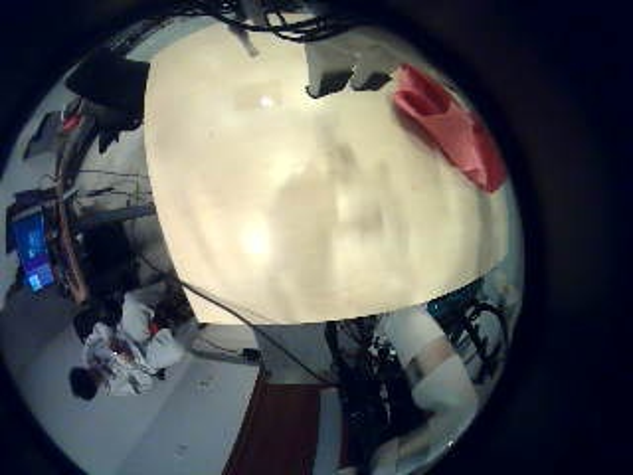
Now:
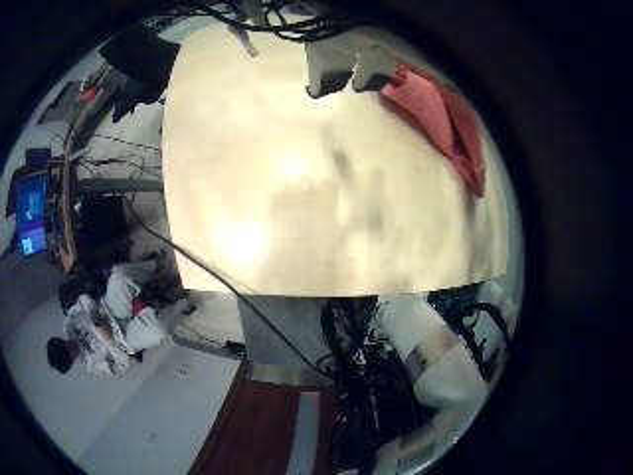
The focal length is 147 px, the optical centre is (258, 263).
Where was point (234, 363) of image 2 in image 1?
[253, 369]
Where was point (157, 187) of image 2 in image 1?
[153, 210]
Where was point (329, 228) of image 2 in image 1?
[323, 264]
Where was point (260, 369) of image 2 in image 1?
[277, 375]
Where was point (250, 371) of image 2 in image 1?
[269, 376]
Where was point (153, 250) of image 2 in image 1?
[160, 270]
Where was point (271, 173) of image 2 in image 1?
[261, 218]
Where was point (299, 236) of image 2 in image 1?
[295, 274]
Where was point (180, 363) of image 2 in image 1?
[201, 375]
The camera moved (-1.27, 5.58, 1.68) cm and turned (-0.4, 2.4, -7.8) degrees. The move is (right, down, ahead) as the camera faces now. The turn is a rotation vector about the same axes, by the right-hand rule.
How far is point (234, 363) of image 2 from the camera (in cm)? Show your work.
Same point in image 1: (253, 369)
Lens distortion: too large to triangulate
Estimated depth ≈ 131.3 cm
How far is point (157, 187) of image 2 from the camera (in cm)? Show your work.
Same point in image 1: (153, 210)
Lens distortion: too large to triangulate
Estimated depth ≈ 90.3 cm
